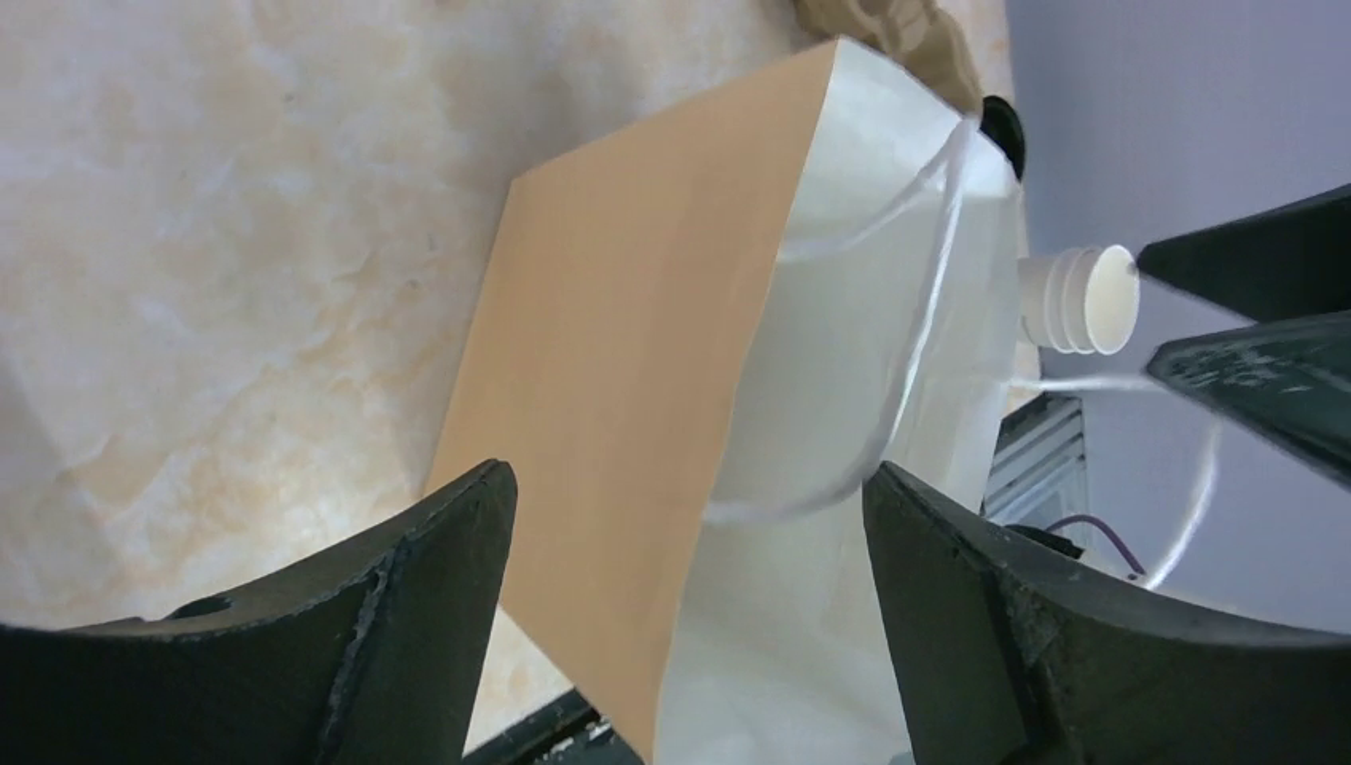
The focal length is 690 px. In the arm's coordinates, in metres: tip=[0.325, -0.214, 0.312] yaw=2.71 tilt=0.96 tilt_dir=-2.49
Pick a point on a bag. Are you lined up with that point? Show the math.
Bag: at (658, 325)
Going straight down, the gripper lands at: (399, 390)
Gap right in the picture ≈ 0.039 m
Gap up in the picture ≈ 0.033 m
Picture right, in the arm's axes = (cos(yaw), sin(yaw)) = (cos(2.71), sin(2.71)) = (-0.908, 0.418)
Picture up, in the arm's axes = (-sin(yaw), cos(yaw)) = (-0.418, -0.908)
Move = gap right * picture right + gap up * picture up = 0.039 * (-0.908, 0.418) + 0.033 * (-0.418, -0.908) = (-0.049, -0.014) m
Target = tip + move = (0.325, -0.214) + (-0.049, -0.014) = (0.276, -0.228) m
Length of the move = sqrt((-0.049)^2 + (-0.014)^2) = 0.051 m
Lined up (within 0.02 m)? 0.051 >= 0.02, so no
